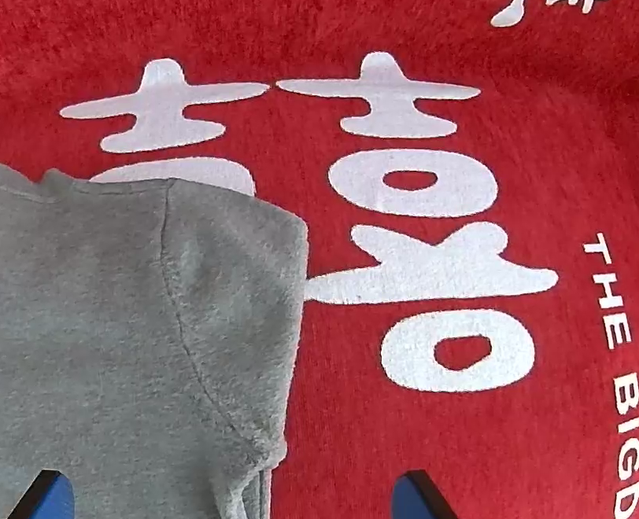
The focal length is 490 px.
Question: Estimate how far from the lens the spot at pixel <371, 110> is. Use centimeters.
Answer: 40.7cm

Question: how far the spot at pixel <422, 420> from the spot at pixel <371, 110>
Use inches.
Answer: 10.1in

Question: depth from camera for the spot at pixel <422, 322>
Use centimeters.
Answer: 33.5cm

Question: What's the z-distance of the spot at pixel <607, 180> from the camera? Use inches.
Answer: 16.8in

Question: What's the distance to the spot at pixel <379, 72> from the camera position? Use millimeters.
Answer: 428mm

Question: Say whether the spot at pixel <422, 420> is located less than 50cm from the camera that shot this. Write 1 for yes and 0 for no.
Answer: 1

